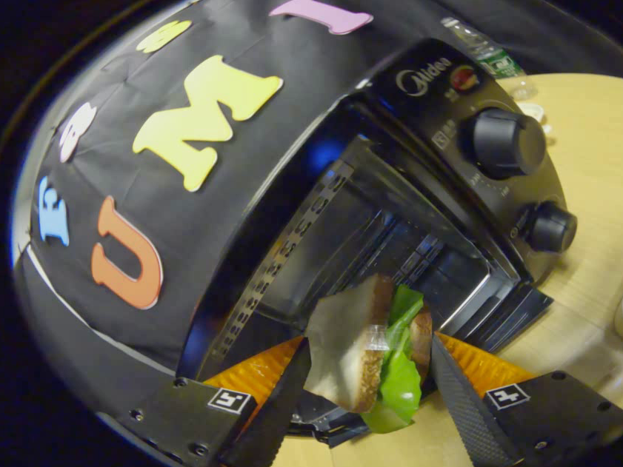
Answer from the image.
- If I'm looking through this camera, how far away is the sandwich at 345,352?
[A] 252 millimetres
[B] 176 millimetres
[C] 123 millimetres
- [C]
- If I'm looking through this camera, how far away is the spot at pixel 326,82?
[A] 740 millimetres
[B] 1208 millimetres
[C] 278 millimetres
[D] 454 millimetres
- [D]
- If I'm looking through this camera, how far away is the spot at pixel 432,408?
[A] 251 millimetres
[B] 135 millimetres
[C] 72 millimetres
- [B]
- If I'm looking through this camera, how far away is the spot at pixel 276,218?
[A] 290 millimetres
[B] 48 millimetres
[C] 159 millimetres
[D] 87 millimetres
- [D]
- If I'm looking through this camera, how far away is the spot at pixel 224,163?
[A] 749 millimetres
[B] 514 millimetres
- [B]
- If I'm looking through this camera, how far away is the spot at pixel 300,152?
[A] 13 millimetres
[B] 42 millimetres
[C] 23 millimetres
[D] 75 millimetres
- [D]
